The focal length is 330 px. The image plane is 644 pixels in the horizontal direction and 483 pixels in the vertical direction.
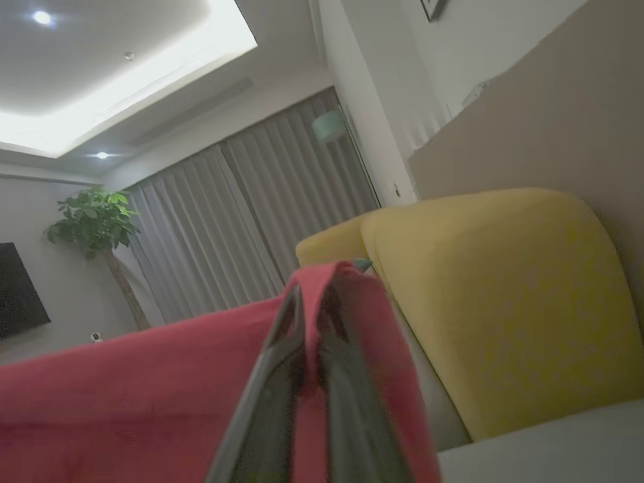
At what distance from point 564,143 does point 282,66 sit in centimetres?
349.1

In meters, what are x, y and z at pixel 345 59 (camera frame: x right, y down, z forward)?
(0.158, -1.267, 2.409)

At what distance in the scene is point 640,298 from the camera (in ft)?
1.722

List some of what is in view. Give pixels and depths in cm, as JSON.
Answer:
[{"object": "yellow backrest", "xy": [503, 302], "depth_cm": 52.9}]

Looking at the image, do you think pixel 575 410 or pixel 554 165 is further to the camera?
pixel 554 165

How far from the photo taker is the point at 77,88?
2622mm

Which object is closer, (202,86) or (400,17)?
(400,17)

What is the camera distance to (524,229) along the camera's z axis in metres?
0.533

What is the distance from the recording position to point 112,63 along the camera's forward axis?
2530 millimetres

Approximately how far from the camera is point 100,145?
3.493 m

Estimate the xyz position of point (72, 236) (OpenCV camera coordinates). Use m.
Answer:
(-2.440, -0.053, 3.115)

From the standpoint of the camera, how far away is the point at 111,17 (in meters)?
2.151

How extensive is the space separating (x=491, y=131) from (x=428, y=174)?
0.713 meters

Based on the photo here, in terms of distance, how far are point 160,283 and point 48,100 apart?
2.243 meters

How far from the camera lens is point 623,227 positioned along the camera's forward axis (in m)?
0.522

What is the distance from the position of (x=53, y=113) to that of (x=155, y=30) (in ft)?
4.082

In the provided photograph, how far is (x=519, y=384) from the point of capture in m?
0.536

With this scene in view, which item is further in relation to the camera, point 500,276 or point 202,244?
point 202,244
